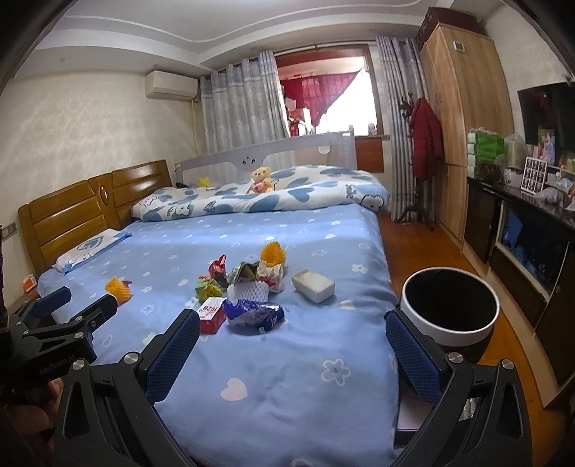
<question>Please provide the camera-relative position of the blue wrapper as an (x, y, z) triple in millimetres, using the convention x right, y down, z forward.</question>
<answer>(-62, 107, 346)</answer>
